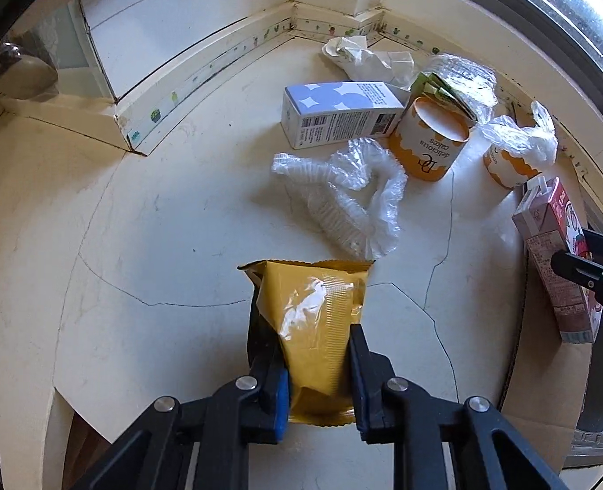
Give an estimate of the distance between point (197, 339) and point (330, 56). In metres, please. 0.280 metres
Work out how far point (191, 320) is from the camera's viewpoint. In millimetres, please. 142 millimetres
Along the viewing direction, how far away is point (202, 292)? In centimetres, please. 14.9 centimetres
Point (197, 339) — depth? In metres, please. 0.138 metres
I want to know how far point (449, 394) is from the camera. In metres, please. 0.137 metres
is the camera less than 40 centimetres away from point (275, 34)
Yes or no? Yes
